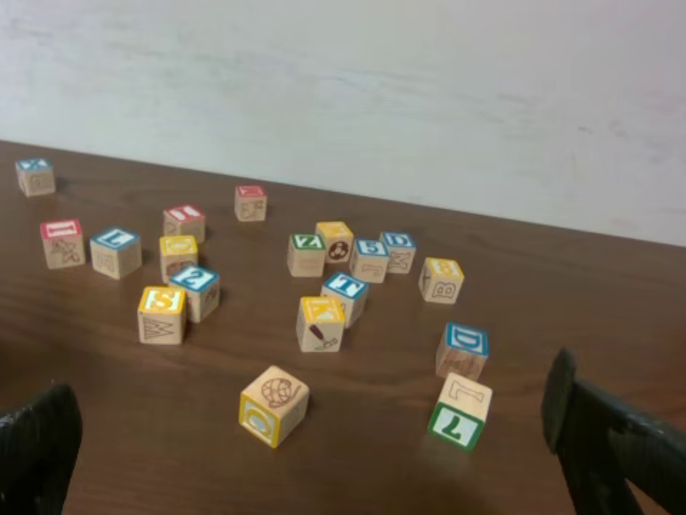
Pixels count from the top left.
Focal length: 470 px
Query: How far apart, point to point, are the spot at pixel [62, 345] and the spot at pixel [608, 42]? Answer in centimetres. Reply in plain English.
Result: The segment joining the spot at pixel [62, 345] and the spot at pixel [608, 42] has a length of 61.8 centimetres.
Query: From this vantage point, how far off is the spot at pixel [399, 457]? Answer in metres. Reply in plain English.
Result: Measured from the camera, the spot at pixel [399, 457] is 0.286 metres away.
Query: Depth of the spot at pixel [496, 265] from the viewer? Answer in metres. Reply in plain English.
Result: The distance from the camera to the spot at pixel [496, 265] is 0.518 metres.
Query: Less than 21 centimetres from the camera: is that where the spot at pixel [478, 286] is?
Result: no
